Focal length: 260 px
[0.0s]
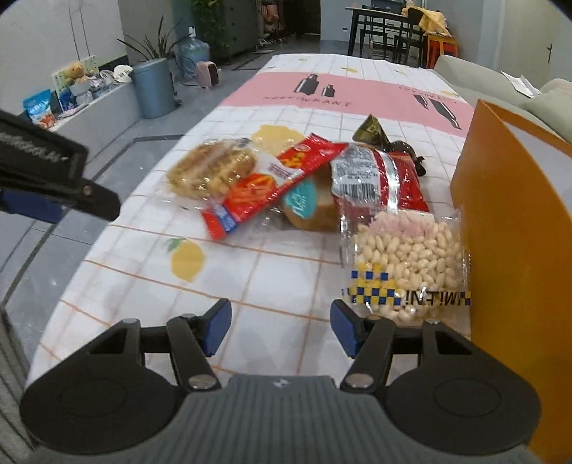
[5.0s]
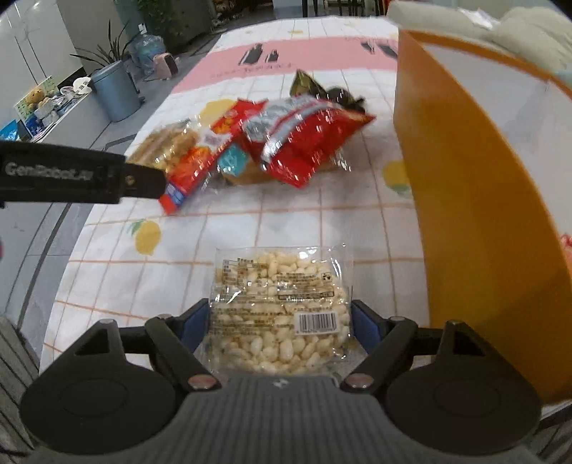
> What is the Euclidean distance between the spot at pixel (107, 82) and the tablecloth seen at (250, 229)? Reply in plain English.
approx 1.77 meters
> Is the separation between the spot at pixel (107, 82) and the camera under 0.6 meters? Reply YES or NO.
NO
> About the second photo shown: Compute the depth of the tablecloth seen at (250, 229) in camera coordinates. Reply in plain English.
Maybe 0.21 meters.
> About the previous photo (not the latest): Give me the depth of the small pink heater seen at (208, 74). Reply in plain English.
Estimated at 1.76 meters.
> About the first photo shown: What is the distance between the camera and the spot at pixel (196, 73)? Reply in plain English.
Roughly 1.82 meters.
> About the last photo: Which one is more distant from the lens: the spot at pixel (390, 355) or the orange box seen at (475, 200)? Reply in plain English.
the orange box seen at (475, 200)
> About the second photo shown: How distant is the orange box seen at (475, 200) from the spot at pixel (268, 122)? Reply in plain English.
The distance is about 0.17 meters.
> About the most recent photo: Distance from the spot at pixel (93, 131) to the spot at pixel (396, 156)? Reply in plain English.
1.85 meters or so.
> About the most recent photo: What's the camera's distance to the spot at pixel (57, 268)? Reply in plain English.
About 0.79 meters from the camera.
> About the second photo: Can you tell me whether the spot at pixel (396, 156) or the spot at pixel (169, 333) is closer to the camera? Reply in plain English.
I'd say the spot at pixel (169, 333).
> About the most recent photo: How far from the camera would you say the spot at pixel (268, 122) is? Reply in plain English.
Its depth is about 0.21 meters.
